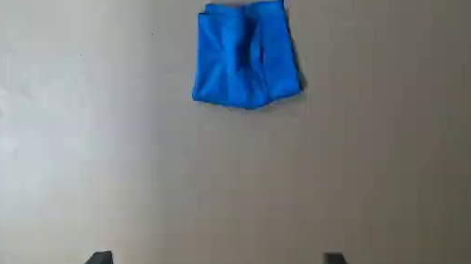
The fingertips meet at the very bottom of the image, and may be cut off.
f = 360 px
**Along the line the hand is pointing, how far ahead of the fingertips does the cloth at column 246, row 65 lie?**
about 39 centimetres

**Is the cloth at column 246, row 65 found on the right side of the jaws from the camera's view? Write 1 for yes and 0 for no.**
1

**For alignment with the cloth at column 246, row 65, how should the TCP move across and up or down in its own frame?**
right by 2 centimetres; up by 11 centimetres

